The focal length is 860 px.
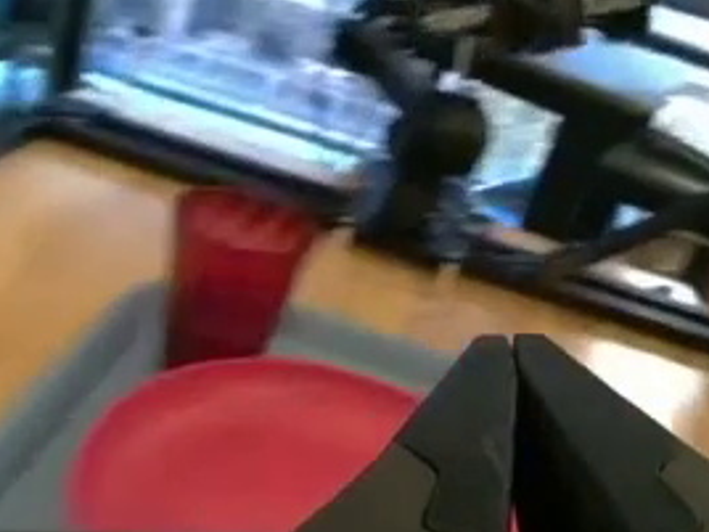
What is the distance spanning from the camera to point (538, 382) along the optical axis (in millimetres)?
88

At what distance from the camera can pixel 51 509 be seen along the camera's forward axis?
0.447 m

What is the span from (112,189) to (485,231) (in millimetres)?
392

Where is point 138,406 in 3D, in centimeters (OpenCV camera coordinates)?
(-11.7, 7.6, 48.6)

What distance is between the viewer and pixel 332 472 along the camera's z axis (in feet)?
1.713

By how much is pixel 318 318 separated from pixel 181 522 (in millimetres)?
237

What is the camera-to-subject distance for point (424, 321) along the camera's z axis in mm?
747

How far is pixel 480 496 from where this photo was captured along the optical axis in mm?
65

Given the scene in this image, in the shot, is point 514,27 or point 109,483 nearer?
point 109,483

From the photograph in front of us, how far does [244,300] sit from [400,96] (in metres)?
0.355

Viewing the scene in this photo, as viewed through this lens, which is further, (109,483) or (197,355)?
(197,355)

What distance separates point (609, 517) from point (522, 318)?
2.473 ft

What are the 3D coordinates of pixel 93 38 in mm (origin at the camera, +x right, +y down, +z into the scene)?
(-670, -592, 2253)

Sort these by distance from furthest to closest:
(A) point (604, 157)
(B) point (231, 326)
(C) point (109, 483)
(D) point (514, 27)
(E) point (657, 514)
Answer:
(A) point (604, 157) > (D) point (514, 27) > (B) point (231, 326) > (C) point (109, 483) > (E) point (657, 514)

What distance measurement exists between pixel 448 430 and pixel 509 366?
0.019 meters

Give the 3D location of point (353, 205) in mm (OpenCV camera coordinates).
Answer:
(1, -63, 886)

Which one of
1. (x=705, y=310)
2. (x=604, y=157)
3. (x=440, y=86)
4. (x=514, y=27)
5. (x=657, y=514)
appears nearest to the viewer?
(x=657, y=514)

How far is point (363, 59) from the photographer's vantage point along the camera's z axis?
2.999 ft

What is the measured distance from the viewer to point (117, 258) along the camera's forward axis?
0.690 m

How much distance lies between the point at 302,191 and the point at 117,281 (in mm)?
287

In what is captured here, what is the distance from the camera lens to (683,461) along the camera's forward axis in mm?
70

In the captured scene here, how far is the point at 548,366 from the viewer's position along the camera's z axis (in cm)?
9.3

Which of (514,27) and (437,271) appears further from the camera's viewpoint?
(437,271)
